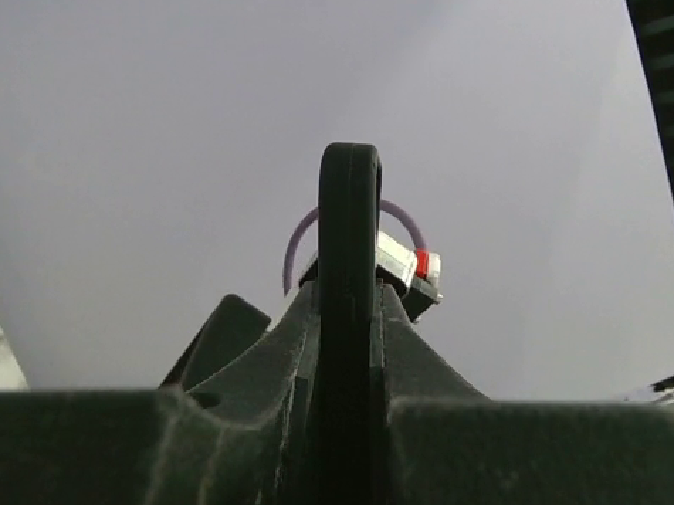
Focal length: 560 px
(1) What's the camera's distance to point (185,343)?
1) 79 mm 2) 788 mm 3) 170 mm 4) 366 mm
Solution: 2
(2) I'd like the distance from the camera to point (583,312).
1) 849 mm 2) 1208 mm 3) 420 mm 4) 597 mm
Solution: 1
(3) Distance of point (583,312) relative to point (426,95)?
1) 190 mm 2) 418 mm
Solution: 2
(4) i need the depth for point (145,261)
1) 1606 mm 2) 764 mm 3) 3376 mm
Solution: 2
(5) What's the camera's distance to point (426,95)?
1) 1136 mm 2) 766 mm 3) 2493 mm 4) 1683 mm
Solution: 2
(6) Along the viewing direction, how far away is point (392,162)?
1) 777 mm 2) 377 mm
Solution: 1
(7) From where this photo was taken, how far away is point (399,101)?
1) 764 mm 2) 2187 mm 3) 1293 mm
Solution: 1
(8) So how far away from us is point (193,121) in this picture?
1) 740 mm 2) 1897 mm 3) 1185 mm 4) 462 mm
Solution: 1
